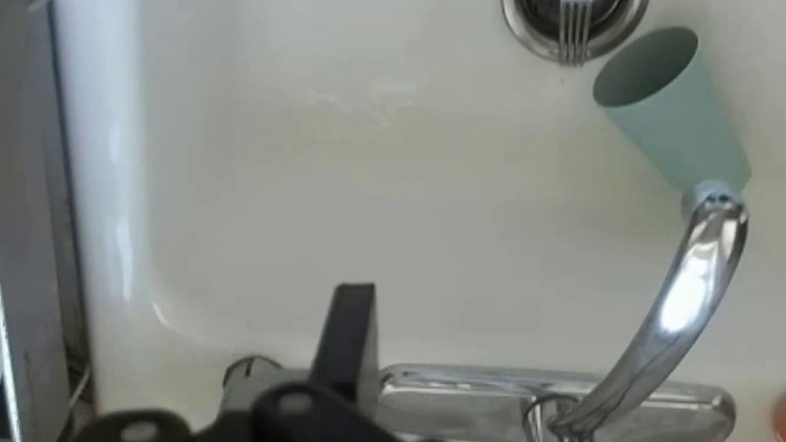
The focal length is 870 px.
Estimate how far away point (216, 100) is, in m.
0.675
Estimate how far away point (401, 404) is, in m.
0.601
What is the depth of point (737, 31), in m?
0.671
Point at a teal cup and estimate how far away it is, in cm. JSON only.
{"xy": [651, 90], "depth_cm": 65.0}
